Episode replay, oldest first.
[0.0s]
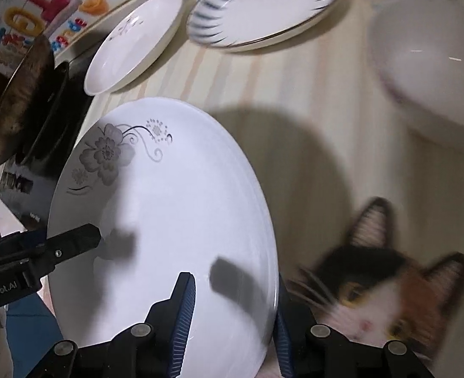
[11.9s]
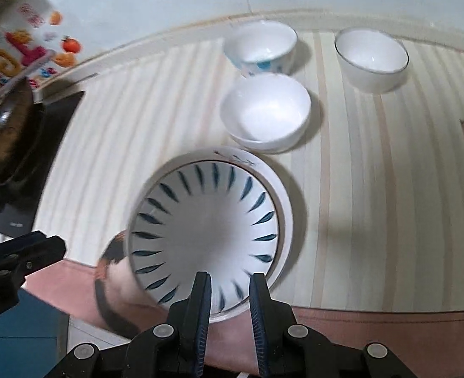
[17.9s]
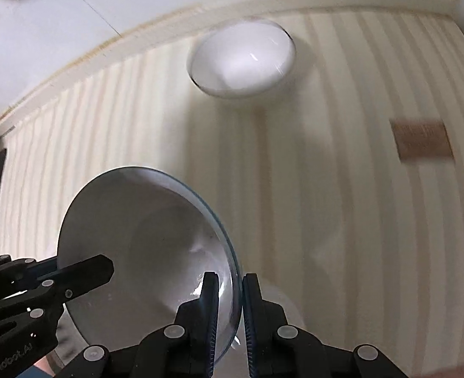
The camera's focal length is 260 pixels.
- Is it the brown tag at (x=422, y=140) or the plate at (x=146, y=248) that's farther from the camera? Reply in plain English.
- That would be the brown tag.
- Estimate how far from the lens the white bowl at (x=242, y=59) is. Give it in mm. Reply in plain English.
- Around 309 mm.
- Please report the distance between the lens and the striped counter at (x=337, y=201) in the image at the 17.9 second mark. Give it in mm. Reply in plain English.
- 242 mm.
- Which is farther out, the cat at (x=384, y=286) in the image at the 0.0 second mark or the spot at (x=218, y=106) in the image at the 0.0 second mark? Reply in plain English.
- It's the spot at (x=218, y=106) in the image at the 0.0 second mark.
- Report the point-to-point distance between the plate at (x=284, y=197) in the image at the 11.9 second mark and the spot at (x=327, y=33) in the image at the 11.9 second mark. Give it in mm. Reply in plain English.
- Looks like 342 mm.
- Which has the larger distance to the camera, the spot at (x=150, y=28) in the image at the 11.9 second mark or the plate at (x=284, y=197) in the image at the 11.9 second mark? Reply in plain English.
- The spot at (x=150, y=28) in the image at the 11.9 second mark lies farther out.
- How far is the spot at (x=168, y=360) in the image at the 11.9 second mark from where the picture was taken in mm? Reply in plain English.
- The depth is 63 mm.
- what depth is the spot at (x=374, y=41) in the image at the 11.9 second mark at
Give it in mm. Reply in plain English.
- About 303 mm from the camera.
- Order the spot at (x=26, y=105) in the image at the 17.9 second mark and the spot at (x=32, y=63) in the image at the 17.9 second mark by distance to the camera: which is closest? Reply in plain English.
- The spot at (x=32, y=63) in the image at the 17.9 second mark is in front.
